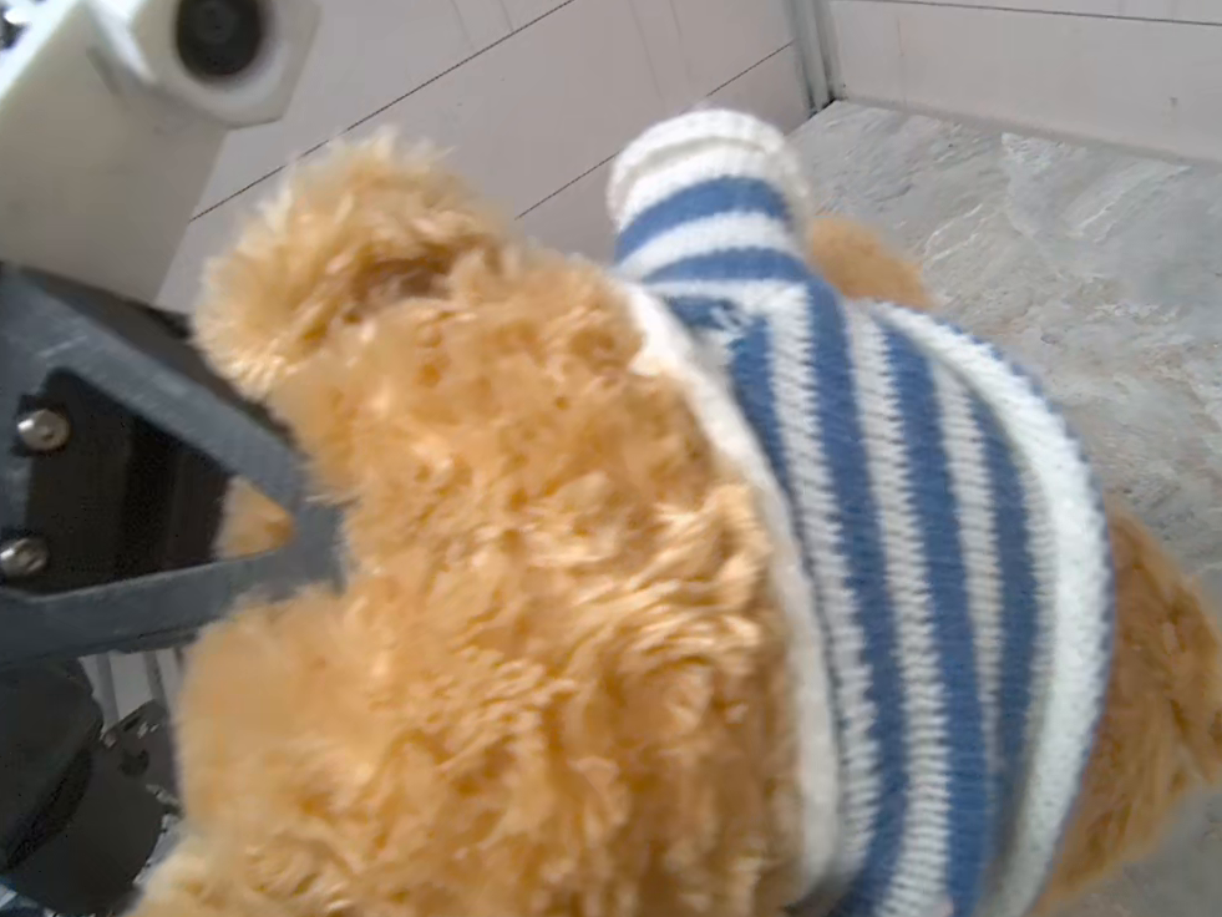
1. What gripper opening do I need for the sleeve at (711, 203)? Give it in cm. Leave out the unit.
4.1
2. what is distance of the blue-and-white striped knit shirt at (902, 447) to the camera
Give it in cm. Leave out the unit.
12.0
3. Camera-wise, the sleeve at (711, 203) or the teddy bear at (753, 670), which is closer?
teddy bear
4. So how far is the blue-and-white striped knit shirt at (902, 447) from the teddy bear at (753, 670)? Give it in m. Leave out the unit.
0.037
